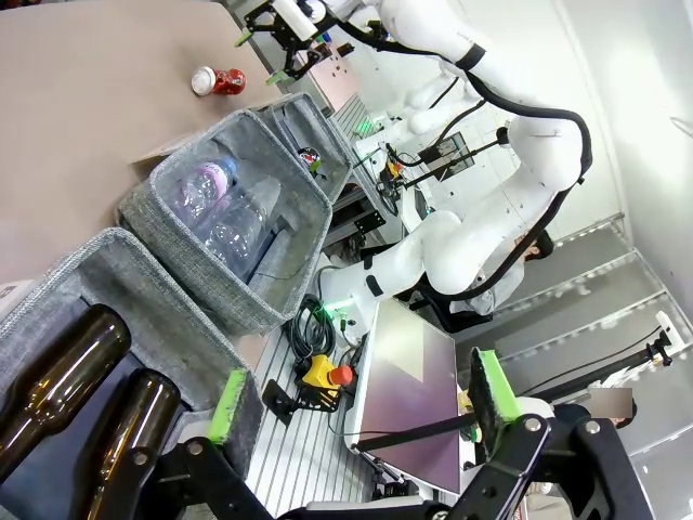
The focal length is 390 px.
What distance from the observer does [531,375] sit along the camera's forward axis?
2970 mm

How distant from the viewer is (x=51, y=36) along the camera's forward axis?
1.113 feet

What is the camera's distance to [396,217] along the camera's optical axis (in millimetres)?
2162

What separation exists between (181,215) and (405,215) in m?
1.858

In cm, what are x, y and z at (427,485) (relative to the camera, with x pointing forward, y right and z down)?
(85.2, 19.9, 54.2)

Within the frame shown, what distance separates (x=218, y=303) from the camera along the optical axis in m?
0.406

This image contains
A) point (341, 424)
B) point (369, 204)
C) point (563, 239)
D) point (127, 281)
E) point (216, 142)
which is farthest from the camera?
point (563, 239)

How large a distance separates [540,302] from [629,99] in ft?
6.388

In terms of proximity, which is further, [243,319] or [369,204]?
[369,204]

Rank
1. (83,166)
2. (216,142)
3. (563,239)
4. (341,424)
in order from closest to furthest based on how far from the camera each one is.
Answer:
(83,166) → (216,142) → (341,424) → (563,239)

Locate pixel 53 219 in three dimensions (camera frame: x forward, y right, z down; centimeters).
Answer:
(30.9, -28.8, -4.6)

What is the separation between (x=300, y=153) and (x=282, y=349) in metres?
0.442

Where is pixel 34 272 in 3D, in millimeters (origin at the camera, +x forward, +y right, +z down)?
(275, -282, 6)

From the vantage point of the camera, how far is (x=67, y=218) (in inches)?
12.82

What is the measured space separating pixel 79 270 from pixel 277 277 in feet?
0.955

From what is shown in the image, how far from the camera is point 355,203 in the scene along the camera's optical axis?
2305 mm

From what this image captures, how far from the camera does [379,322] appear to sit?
1.160m

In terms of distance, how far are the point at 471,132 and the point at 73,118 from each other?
9.303 feet

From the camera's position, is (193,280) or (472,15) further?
(472,15)

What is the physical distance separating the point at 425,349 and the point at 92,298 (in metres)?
1.071

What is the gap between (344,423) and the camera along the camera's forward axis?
881 mm

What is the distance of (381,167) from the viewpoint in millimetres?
2113

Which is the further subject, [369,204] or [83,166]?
[369,204]
